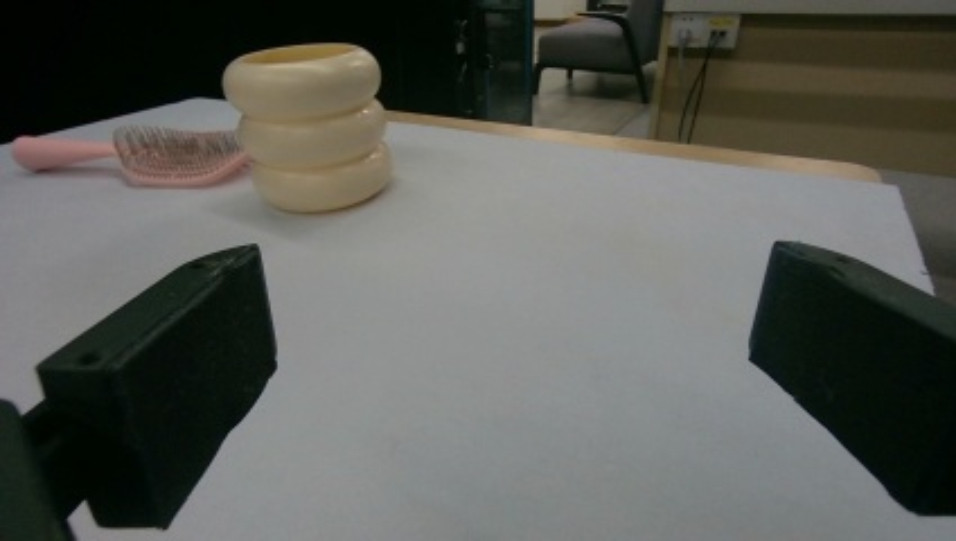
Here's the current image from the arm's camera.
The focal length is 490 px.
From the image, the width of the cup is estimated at 10 cm.
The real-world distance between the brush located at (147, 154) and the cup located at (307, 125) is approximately 21 cm.
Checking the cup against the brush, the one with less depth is the cup.
